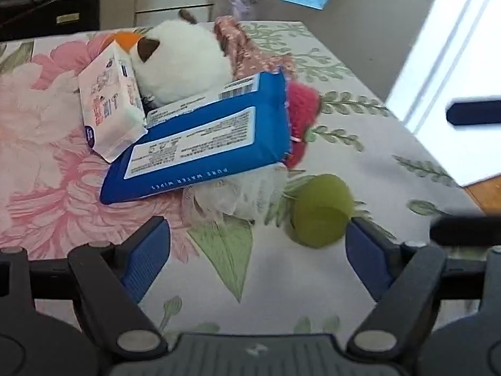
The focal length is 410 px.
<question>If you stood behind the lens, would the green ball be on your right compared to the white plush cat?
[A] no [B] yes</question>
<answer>B</answer>
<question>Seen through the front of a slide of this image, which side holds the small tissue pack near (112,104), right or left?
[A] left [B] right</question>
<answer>A</answer>
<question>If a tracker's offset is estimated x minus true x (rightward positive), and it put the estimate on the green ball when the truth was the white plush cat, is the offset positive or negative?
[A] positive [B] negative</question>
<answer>A</answer>
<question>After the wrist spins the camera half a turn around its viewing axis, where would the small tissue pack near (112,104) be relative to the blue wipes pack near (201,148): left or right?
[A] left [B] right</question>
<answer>B</answer>
